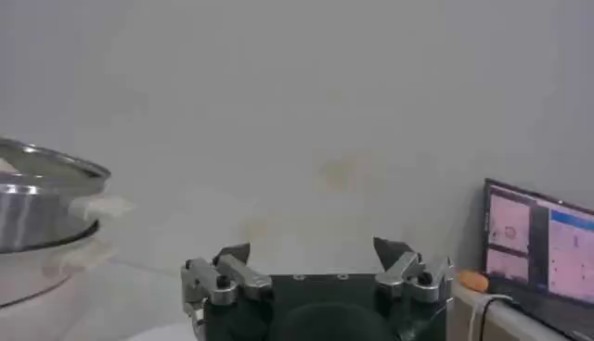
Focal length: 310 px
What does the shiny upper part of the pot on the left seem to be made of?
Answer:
Metal, probably stainless steel
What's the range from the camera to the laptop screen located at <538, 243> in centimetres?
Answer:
73 centimeters
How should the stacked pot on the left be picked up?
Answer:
By its side handles, keeping it level
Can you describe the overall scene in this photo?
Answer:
A dark gripper with two metal-jointed fingers is at the bottom, in front of a plain grey wall with a few faint yellowish stains. On the left is a stacked pot with a lid and pale handles. On the right, an open laptop with a lit screen sits on a surface.
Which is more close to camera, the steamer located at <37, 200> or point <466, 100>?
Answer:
the steamer located at <37, 200>
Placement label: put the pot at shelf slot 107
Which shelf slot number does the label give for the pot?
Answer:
Slot 107
